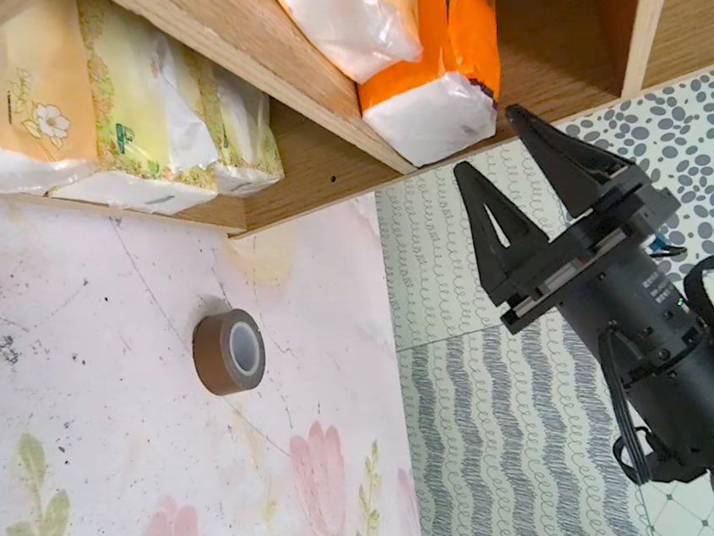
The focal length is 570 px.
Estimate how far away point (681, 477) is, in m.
0.305
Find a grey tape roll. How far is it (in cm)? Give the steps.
Position in the image: (231, 352)
Opposite edges: (219, 313), (238, 392)
Size in pixels = sqrt((238 - 219)^2 + (392 - 313)^2) = 81 px
Physical size: about 5.5 cm
Depth = focal length * physical size / size in pixels = 570 * 5.5 / 81 = 38.7 cm
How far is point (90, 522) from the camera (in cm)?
30.1
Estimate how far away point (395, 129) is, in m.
0.339
